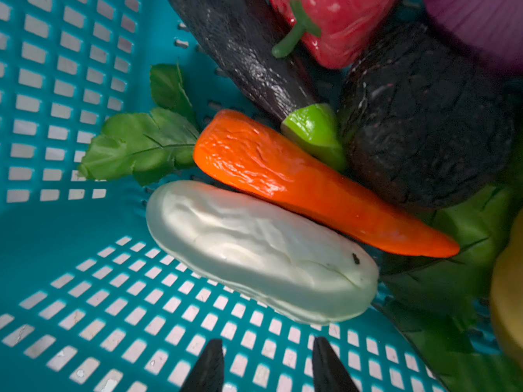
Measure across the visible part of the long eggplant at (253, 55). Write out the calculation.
True size ≈ 3.6 cm
Endpoints: (228, 75), (287, 30)
Size in pixels = sqrt((287 - 228)^2 + (75 - 30)^2) = 74 px
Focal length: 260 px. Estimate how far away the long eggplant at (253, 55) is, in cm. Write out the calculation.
Depth = focal length * true size / size in pixels = 260 * 3.6 / 74 = 12.6 cm
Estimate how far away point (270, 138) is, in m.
0.138
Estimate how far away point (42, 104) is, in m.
0.141
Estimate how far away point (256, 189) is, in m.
0.140
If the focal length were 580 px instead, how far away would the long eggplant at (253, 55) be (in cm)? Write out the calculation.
Depth = focal length * true size / size in pixels = 580 * 3.6 / 74 = 28.2 cm
